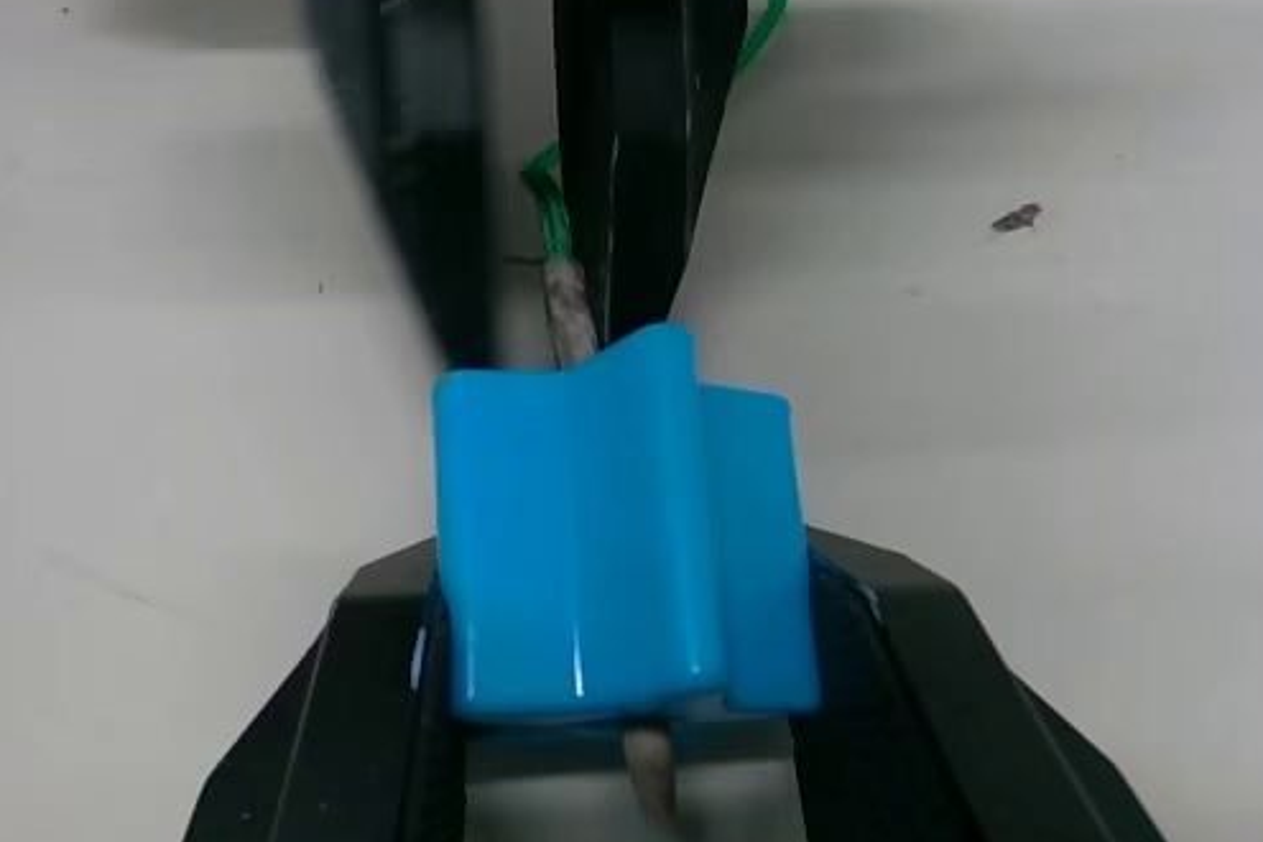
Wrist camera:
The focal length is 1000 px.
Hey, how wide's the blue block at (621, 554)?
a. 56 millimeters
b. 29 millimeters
b
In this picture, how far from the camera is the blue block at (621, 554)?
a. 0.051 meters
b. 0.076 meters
b
